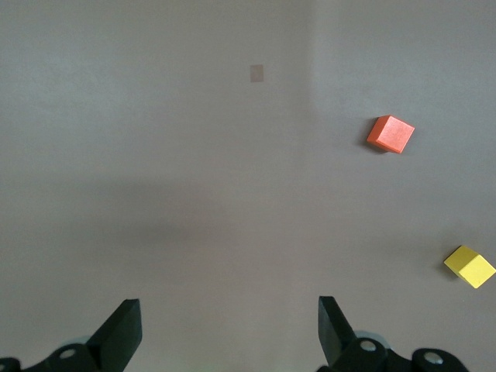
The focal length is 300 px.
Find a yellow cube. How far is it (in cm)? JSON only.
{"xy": [468, 266], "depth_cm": 54.3}
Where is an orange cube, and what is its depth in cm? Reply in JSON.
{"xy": [389, 134], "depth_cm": 50.5}
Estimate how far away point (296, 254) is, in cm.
59.5
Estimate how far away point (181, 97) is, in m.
0.546
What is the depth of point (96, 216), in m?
0.590
